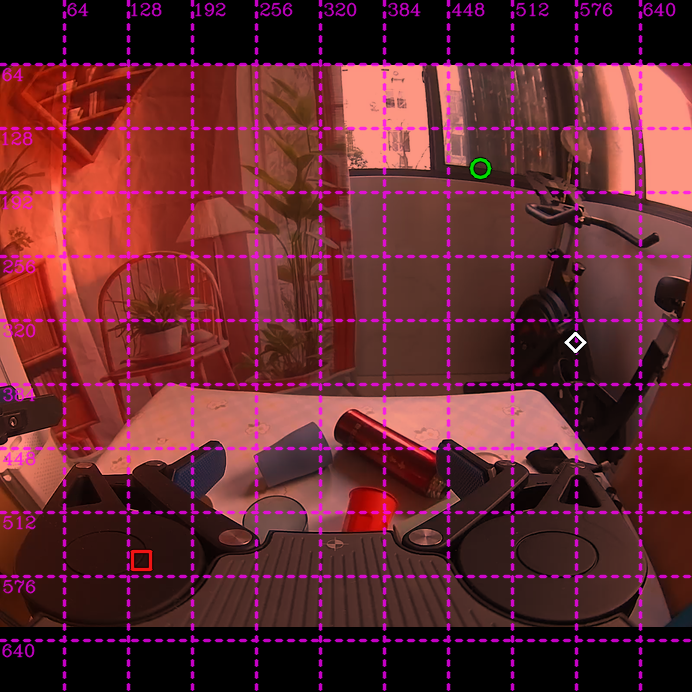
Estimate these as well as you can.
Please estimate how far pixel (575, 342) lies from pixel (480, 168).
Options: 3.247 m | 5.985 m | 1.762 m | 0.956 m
0.956 m
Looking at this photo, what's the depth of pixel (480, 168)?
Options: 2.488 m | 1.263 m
1.263 m
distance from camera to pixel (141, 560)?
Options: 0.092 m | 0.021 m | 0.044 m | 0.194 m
0.044 m
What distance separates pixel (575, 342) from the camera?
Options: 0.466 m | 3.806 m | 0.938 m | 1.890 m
0.938 m
